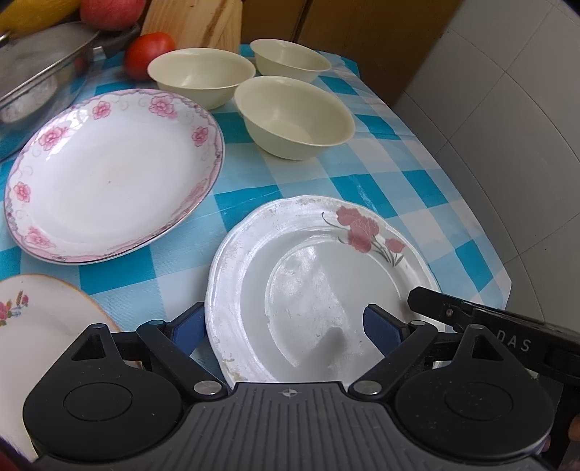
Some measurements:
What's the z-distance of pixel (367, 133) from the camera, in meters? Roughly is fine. Roughly 0.33 meters
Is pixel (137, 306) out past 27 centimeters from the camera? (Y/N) N
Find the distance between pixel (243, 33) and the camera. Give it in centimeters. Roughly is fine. Roughly 36 centimeters
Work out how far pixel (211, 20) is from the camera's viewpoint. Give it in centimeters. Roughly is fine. Roughly 25 centimeters
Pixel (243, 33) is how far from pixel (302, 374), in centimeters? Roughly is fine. Roughly 50 centimeters
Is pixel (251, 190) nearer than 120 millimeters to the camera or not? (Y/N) N
